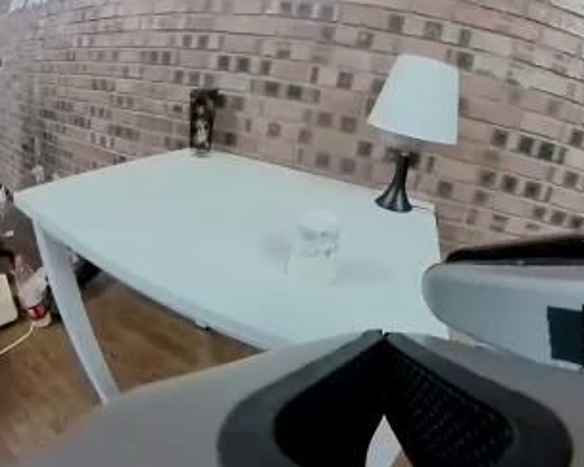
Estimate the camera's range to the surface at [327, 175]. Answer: Depth: 87.1 centimetres.
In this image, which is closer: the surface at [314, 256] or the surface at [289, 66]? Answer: It's the surface at [314, 256].
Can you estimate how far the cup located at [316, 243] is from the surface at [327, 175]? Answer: My estimate is 53.4 centimetres.
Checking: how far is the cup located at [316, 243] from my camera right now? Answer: Close to 37.6 centimetres.
